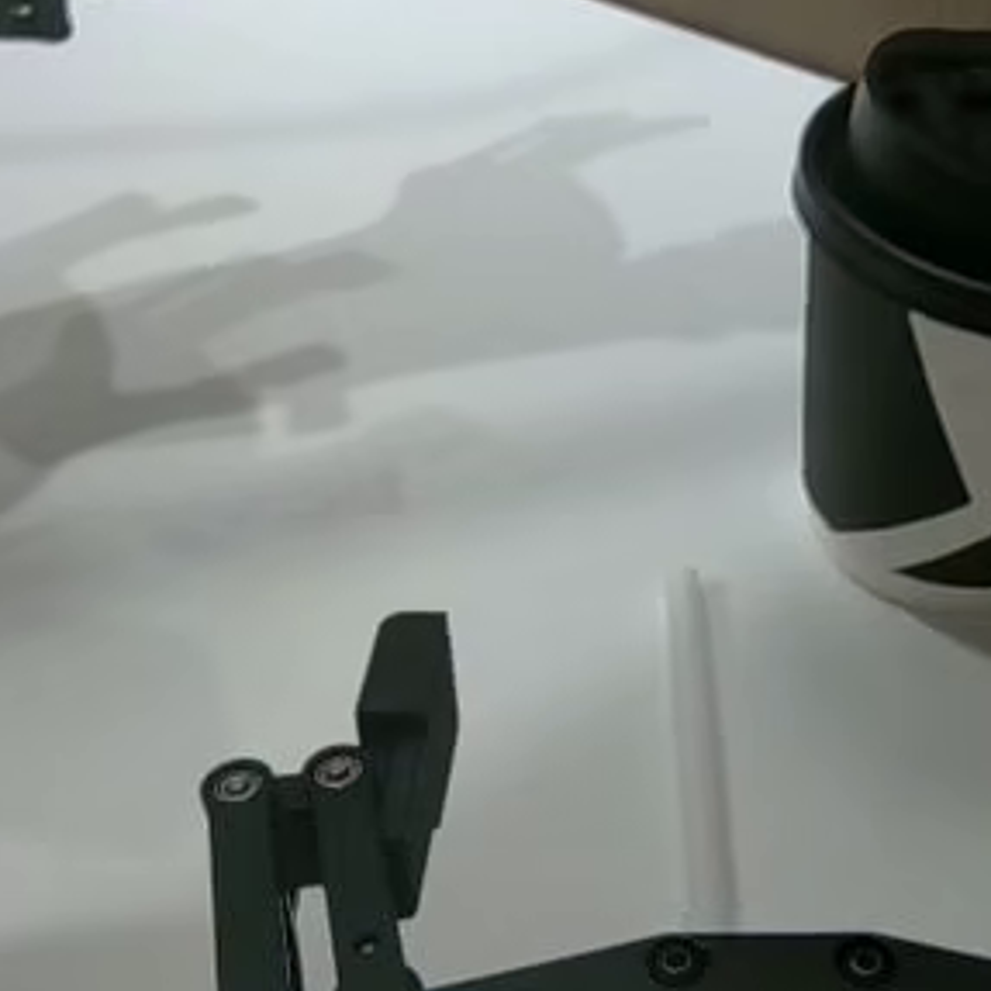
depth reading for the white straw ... 10.1 in.
